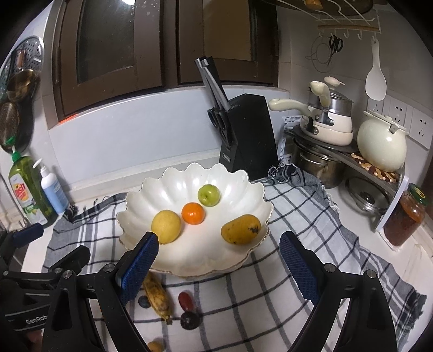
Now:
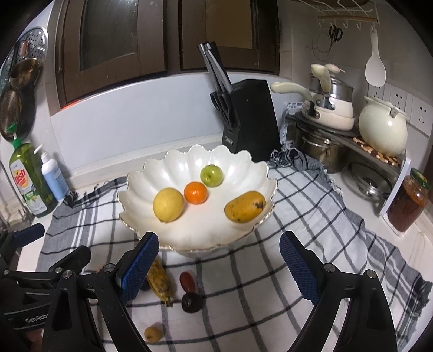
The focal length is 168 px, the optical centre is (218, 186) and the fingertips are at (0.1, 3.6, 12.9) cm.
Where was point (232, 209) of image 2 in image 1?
[228, 233]
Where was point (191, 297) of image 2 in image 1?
[190, 316]
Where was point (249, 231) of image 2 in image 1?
[244, 257]
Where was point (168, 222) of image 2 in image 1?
[166, 243]
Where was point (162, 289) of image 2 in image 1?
[162, 308]
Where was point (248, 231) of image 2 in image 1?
[242, 257]
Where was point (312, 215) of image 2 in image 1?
[308, 235]
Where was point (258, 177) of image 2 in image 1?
[254, 198]
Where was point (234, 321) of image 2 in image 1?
[229, 337]
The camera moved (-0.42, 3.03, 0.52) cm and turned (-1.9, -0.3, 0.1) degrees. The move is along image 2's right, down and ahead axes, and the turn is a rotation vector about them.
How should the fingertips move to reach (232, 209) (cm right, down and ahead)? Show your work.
In image 1: (228, 233)
Lens distortion: small
Without the rotation = (228, 233) rotated by (1.9, 0.3, -0.1) degrees = (229, 227)
Disparity in y = 227 - 209 = 18 px
Pixels from centre = 227 - 186 = 41 px
Depth = (focal length * move down - pixels from centre * move ahead) / disparity = (168 * 3.03 - 41 * 0.52) / 18 = (509.04 - 21.32) / 18 = 487.72 / 18 = 27.1 cm
Right of the camera ~ 2.1 cm
Down from the camera ~ 3.9 cm
From the fingertips = (right, down, depth) - fingertips = (2.1, 3.9, 27.1) - (0.1, 3.6, 12.9) = (2.0, 0.3, 14.2) cm
Would closing now pinch that exact spot? no
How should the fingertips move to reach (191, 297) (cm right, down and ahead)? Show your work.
In image 1: (190, 316)
Lens distortion: too large to triangulate
Estimated depth ~ 17.1 cm
Right of the camera ~ -3.3 cm
Down from the camera ~ 13.6 cm
From the fingertips = (right, down, depth) - fingertips = (-3.3, 13.6, 17.1) - (0.1, 3.6, 12.9) = (-3.4, 10.0, 4.2) cm
Would closing now pinch that exact spot? no
